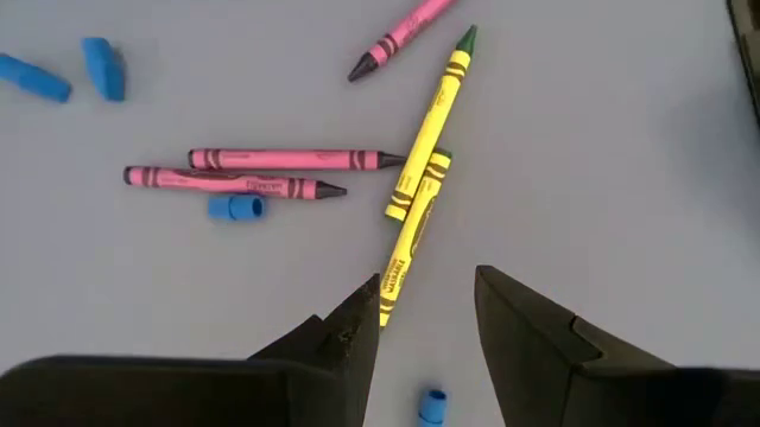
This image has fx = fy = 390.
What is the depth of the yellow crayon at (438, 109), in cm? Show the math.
Actual span ≈ 8.8 cm
Endpoints: (394, 217), (474, 26)
Span in the image = √((474 - 394)² + (217 - 26)²) = 207 px
Distance = focal length × actual span / span in the image = 390 × 8.8 / 207 = 16.6 cm
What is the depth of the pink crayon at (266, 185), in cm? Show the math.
Actual span ≈ 9.3 cm
Endpoints: (123, 175), (346, 192)
Span in the image = √((346 - 123)² + (192 - 175)²) = 224 px
Distance = focal length × actual span / span in the image = 390 × 9.3 / 224 = 16.2 cm
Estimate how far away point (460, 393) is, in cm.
16.9
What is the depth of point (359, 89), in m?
0.17
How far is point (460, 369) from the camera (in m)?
0.17
